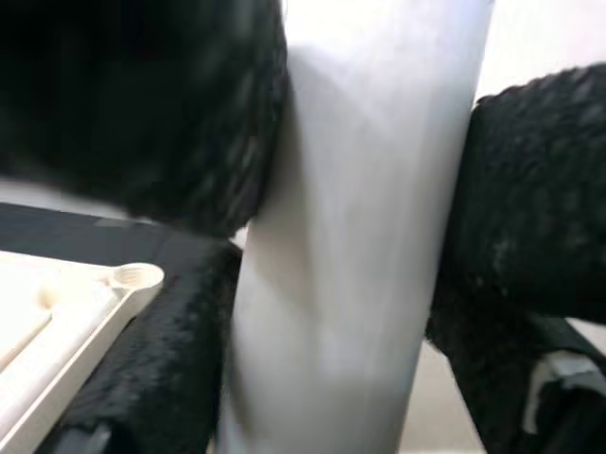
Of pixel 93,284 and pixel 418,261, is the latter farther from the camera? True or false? False.
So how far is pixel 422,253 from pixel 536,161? Roughly 21 millimetres.
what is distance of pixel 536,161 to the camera Roughly 48 millimetres.
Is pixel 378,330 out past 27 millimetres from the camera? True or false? True.
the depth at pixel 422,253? Roughly 61 millimetres.
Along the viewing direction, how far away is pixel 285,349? Roughly 63 millimetres.
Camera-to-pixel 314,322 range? Roughly 61 millimetres.
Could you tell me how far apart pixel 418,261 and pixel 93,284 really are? Roughly 374 millimetres.
